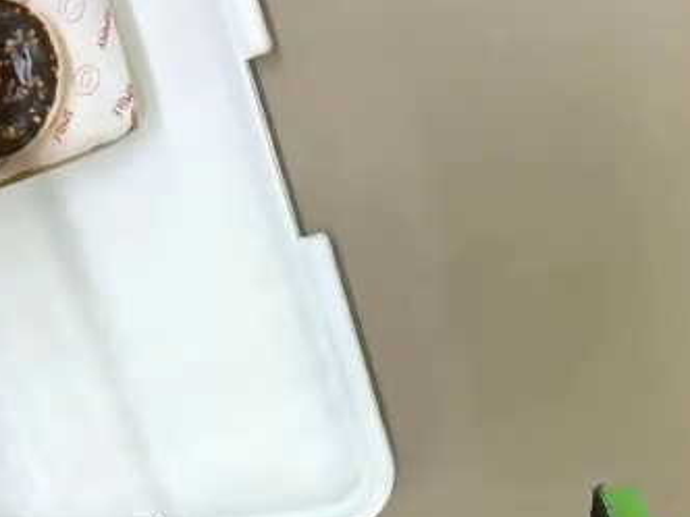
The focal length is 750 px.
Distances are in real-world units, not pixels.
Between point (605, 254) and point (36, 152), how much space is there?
0.323m

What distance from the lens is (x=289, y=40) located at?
39.4cm

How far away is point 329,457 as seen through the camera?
1.457ft

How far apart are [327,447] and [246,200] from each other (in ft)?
0.509

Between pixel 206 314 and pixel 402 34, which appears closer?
pixel 402 34

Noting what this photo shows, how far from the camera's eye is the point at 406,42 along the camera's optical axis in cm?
38.8

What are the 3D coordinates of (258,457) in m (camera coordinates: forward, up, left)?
(0.451, -0.123, 0.053)

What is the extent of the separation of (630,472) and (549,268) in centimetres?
14.3

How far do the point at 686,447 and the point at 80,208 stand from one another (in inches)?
15.58

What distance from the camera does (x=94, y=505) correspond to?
0.475 meters

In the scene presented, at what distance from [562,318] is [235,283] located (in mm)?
186

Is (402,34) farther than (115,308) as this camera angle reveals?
No

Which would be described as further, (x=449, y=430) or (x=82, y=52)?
(x=449, y=430)

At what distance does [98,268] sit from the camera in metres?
0.434

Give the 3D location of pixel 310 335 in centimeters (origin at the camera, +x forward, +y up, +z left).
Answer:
(42.6, -4.4, 1.9)

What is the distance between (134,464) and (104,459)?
21mm

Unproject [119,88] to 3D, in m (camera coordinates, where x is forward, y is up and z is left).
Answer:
(0.395, 0.095, 0.123)

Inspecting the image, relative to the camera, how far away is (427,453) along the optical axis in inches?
17.44

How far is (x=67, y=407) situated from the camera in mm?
461

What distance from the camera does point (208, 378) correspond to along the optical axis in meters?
0.442

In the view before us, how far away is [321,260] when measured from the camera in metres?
0.395
